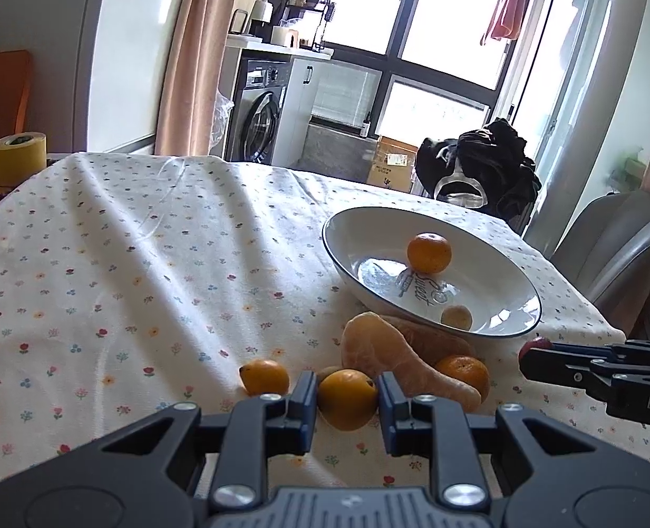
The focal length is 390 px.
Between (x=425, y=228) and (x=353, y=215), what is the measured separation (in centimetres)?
8.8

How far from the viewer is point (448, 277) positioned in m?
0.384

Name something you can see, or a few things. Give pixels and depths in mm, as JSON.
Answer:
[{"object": "desk", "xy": [90, 263], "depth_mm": 280}]

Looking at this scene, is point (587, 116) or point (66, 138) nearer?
point (66, 138)

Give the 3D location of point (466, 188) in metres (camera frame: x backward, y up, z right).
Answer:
(-1.254, 0.260, 0.477)

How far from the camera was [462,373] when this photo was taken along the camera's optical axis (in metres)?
0.226

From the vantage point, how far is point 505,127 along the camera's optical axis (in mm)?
1232

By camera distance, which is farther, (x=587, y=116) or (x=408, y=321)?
(x=587, y=116)

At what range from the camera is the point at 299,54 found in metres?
1.996

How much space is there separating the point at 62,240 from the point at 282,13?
9.305 feet

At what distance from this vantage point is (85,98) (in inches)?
30.79

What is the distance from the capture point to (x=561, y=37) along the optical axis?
1580mm

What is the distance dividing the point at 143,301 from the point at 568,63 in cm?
179.3

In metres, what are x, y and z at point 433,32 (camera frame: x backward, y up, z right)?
(-2.384, 1.678, 0.742)

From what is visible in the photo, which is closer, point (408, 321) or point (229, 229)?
point (408, 321)

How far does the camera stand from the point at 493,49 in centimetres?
228.3

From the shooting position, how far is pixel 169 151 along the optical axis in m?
1.205

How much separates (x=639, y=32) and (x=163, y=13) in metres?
1.552
